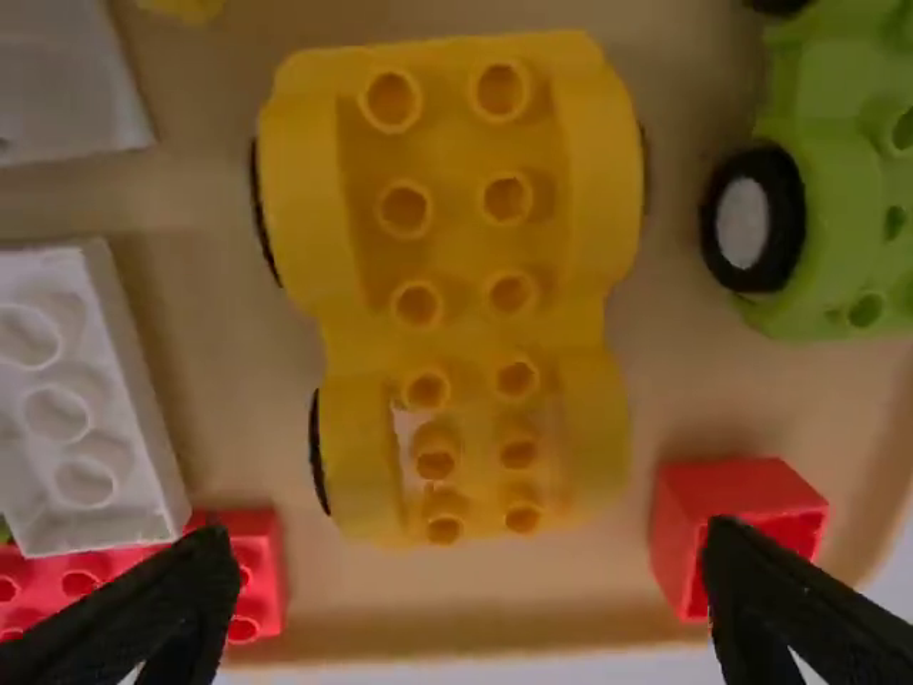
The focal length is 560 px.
Is the white block at pixel [86, 400] to the left or right of the red studded block at pixel [261, 558] in the image? Return JSON.
Answer: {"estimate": "left"}
in the photo, does the white block at pixel [86, 400] have to go down or up to get to the red studded block at pixel [261, 558]? Return JSON.
Answer: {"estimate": "down"}
